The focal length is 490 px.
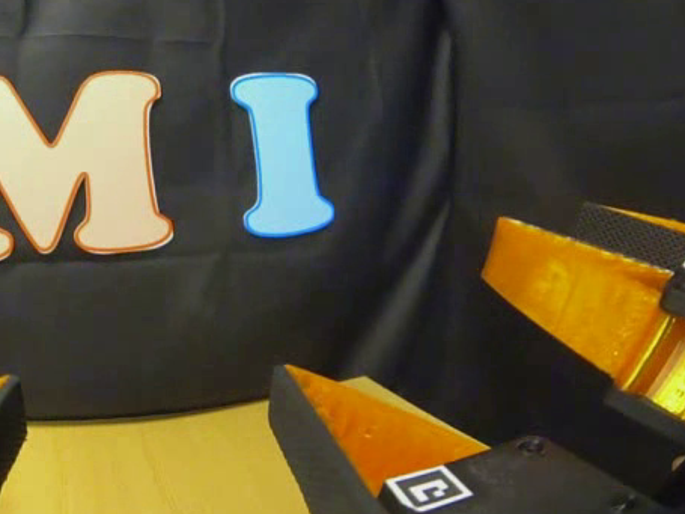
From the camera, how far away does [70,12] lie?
533mm

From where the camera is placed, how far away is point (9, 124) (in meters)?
0.500

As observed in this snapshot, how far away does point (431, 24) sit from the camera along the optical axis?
0.881m

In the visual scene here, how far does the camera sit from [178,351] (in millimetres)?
732

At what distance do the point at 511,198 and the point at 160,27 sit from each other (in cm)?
70.6

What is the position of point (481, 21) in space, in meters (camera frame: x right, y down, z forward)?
(0.328, -0.497, 0.859)

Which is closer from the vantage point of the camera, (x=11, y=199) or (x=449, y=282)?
(x=11, y=199)

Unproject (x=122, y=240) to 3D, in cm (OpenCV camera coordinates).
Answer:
(-31.1, -2.2, 63.5)

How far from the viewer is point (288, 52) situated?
0.761 metres

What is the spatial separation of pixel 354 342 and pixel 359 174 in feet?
1.159

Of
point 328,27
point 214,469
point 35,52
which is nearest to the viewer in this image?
point 35,52

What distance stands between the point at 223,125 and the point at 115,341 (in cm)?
41.6

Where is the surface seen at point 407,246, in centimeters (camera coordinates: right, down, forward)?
(12.7, -1.9, 93.7)

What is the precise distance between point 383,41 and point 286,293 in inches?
21.41

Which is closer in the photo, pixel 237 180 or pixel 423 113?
pixel 237 180

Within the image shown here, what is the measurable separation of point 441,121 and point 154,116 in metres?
0.560

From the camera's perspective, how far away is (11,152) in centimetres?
51.1

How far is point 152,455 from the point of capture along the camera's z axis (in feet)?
2.038

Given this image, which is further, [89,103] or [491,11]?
[491,11]

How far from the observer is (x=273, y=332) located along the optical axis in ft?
2.684

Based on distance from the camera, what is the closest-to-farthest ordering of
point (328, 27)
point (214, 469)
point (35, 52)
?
point (35, 52), point (214, 469), point (328, 27)

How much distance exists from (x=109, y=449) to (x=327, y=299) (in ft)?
1.494

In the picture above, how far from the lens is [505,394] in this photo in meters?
0.894
